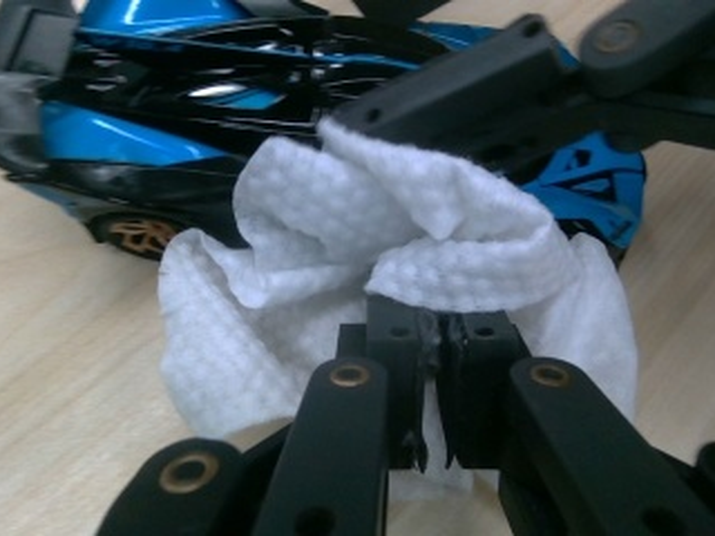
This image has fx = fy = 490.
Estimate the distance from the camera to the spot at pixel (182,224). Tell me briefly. Depth: 9cm.
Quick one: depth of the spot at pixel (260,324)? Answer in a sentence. Its depth is about 8cm.
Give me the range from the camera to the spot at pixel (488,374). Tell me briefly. About 7cm from the camera.
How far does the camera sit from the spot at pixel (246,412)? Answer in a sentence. I'd estimate 7cm.
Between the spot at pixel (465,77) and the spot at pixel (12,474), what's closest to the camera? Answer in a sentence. Pretty sure it's the spot at pixel (465,77).
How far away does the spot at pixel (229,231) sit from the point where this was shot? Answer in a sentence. I'd estimate 9cm.
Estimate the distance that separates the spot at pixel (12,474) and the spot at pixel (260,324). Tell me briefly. Looks like 6cm.
